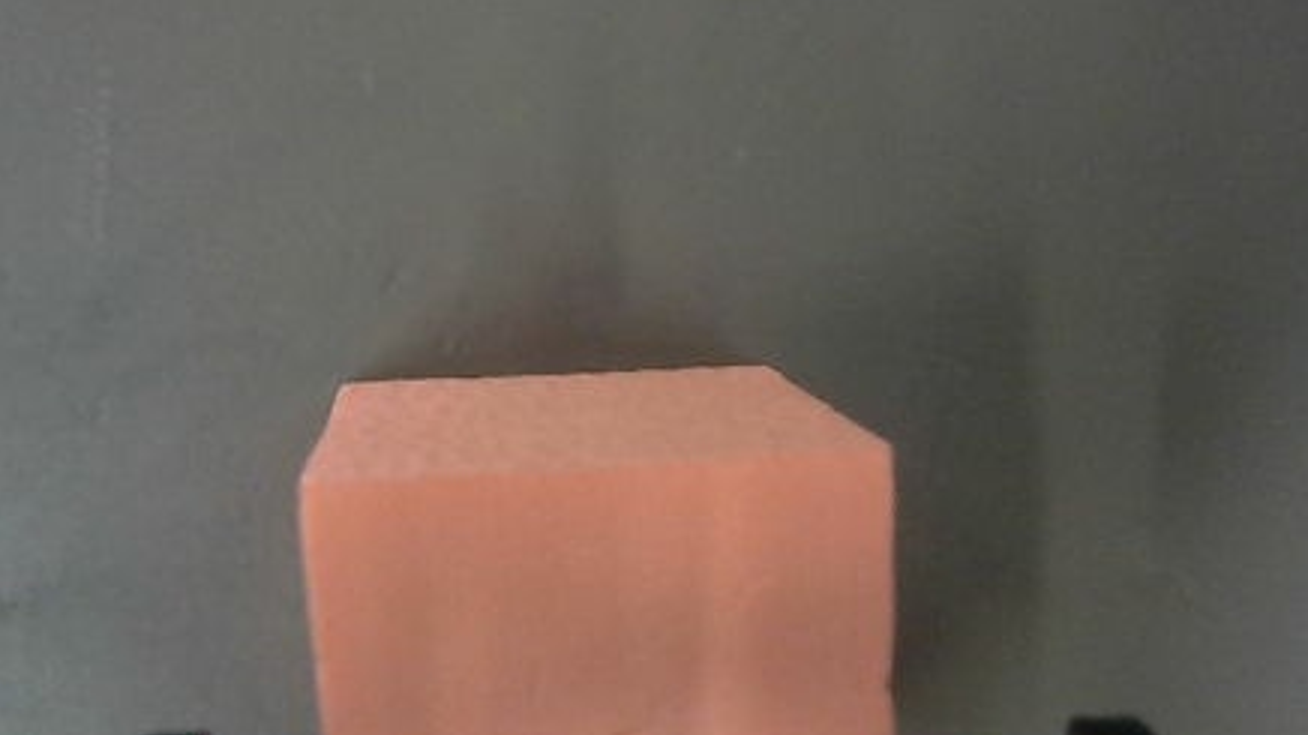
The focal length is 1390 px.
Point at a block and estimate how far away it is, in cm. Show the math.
Pixel: (598, 640)
Endpoints: (316, 686), (892, 666)
Apparent size = √((892 - 316)² + (686 - 666)²) = 576 px
True size ≈ 5.6 cm
Depth = focal length · true size / apparent size = 1390 · 5.6 / 576 = 13.5 cm
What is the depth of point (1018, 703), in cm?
19.9
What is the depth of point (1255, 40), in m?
0.193
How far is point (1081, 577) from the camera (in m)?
0.198
